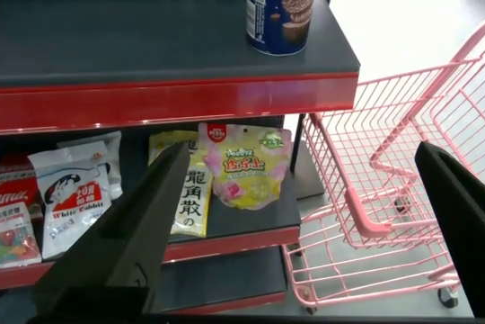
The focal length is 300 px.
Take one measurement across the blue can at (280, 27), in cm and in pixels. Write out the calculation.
Actual span ≈ 6.0 cm
Endpoints: (246, 27), (308, 27)
Apparent span = 308 - 246 = 62 px
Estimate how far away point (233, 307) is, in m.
0.94
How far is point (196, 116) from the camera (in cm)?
28.6
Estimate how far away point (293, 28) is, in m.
0.27
